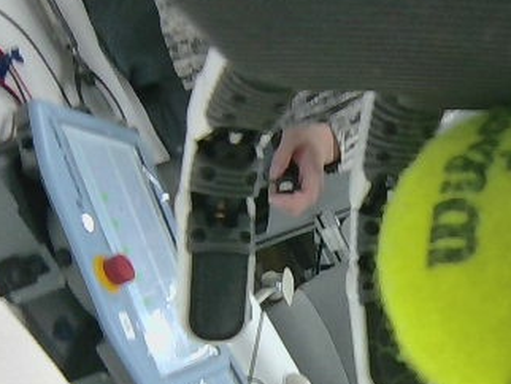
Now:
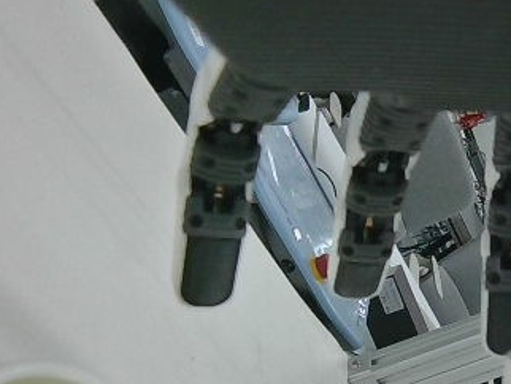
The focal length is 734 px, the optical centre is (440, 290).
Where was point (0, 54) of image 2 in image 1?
out of view
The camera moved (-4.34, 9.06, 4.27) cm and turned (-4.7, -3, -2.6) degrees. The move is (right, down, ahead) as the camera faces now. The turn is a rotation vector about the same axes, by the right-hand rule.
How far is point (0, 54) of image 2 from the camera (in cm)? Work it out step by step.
In image 1: out of view, so can't triangulate
Depth ≈ 38.4 cm
